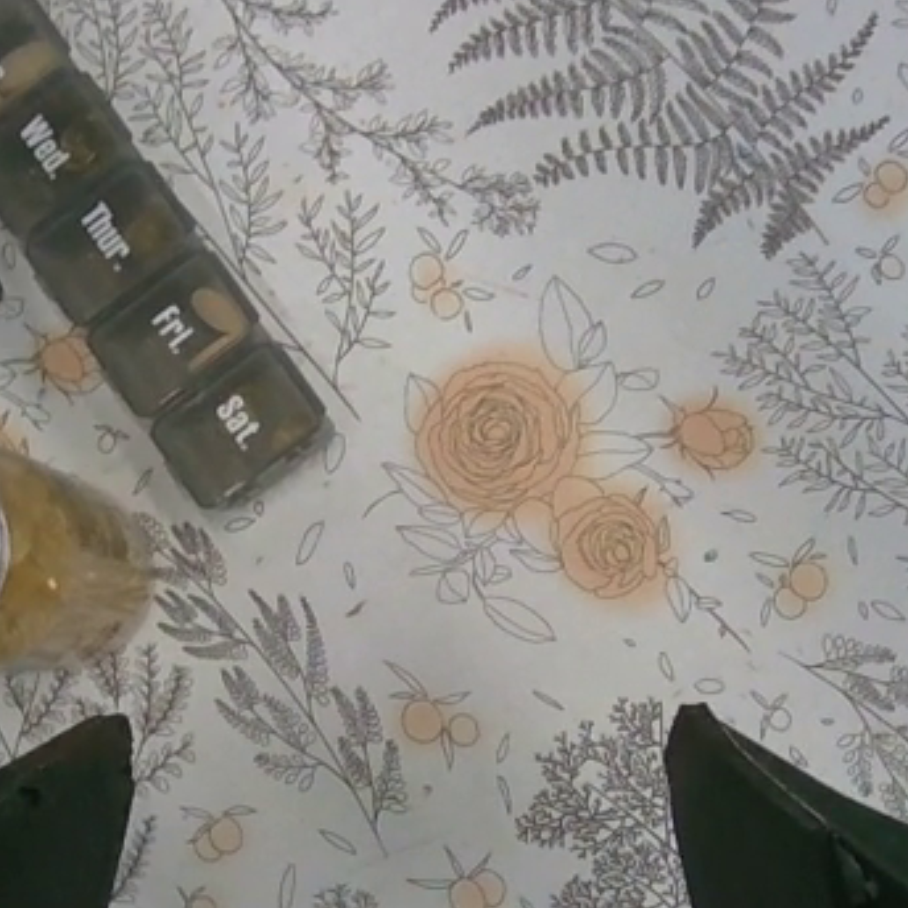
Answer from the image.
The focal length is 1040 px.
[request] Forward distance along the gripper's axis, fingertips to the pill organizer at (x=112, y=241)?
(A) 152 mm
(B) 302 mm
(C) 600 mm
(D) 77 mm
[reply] A
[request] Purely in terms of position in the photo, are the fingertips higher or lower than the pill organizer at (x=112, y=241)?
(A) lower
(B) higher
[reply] A
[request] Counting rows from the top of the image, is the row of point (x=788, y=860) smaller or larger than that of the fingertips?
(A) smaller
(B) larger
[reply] B
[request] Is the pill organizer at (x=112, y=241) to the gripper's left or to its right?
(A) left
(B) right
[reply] A
